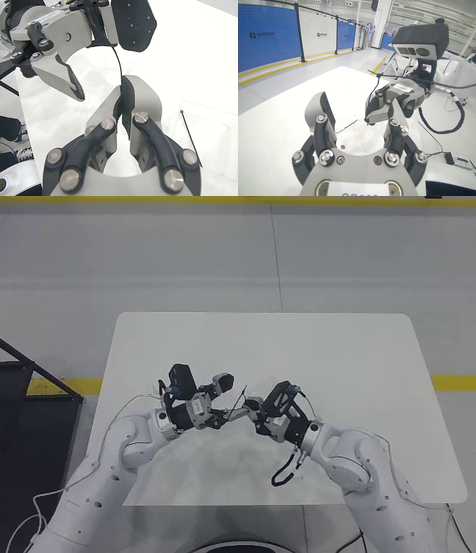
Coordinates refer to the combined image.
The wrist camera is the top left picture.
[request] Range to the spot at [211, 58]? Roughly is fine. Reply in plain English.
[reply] The spot at [211, 58] sits about 30 cm away.
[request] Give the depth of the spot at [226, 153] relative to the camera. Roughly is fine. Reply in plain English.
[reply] Estimated at 22 cm.
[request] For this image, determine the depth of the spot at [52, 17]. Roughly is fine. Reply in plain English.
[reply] About 13 cm from the camera.
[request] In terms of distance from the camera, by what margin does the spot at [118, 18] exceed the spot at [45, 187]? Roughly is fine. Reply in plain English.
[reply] by 6 cm
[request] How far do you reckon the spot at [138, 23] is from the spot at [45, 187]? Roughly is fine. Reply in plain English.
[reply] About 13 cm.
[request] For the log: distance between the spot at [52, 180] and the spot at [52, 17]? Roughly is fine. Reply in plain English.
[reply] ~13 cm
